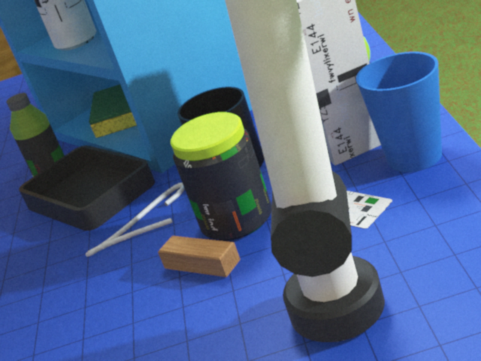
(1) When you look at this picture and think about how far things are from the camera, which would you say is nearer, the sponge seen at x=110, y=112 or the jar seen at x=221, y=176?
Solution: jar
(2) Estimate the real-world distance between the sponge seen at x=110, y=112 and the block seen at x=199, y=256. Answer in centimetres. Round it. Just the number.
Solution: 42
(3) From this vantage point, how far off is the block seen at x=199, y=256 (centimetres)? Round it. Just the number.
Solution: 85
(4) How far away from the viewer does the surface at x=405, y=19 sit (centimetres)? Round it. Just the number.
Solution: 297
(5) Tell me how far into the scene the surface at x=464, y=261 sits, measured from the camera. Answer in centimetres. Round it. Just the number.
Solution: 76
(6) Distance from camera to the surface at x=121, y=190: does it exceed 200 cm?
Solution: no
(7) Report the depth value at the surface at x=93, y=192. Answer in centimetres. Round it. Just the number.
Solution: 109
